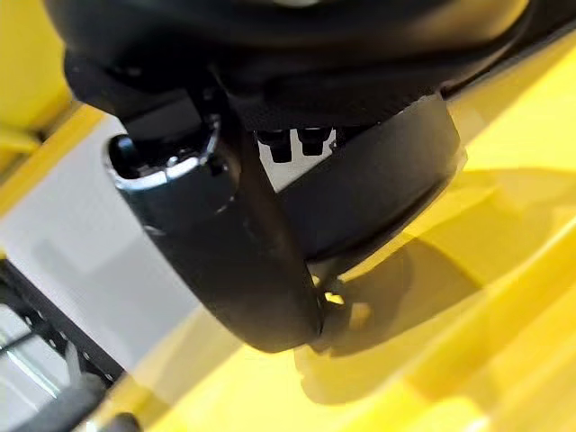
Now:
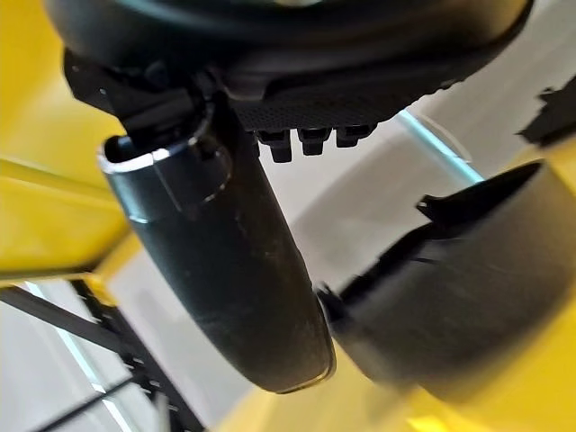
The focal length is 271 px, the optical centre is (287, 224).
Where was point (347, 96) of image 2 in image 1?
on the gripper
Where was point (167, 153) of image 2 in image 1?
moved
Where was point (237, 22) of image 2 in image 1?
on the gripper
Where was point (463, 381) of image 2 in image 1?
hidden
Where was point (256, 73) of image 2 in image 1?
on the gripper
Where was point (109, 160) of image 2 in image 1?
on the gripper
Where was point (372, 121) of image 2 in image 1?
on the gripper
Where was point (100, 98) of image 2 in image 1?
on the gripper
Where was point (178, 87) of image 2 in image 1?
on the gripper
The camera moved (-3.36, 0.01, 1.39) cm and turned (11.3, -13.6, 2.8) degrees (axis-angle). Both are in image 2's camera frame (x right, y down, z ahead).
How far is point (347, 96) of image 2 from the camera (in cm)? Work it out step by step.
Same point in image 1: it moves with the camera, so can't triangulate
Depth: about 5.6 cm
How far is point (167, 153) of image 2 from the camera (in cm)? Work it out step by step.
Same point in image 1: it moved, so can't triangulate
Depth: about 5.0 cm
